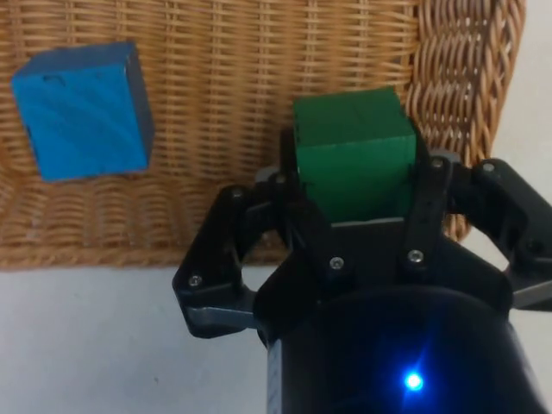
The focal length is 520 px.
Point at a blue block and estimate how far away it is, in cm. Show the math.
Location: (81, 97)
Edges: (23, 120), (147, 102)
Size in the image = √((147 - 23)² + (120 - 102)²) = 125 px
Actual size ≈ 6.1 cm
Depth = focal length × actual size / size in the image = 520 × 6.1 / 125 = 25.4 cm
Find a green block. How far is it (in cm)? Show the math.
Location: (355, 163)
Edges: (298, 162), (415, 149)
Size in the image = √((415 - 298)² + (162 - 149)²) = 118 px
Actual size ≈ 4.0 cm
Depth = focal length × actual size / size in the image = 520 × 4.0 / 118 = 17.6 cm
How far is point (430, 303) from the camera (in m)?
0.12
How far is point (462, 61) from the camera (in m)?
0.28
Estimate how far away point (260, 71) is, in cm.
29.1
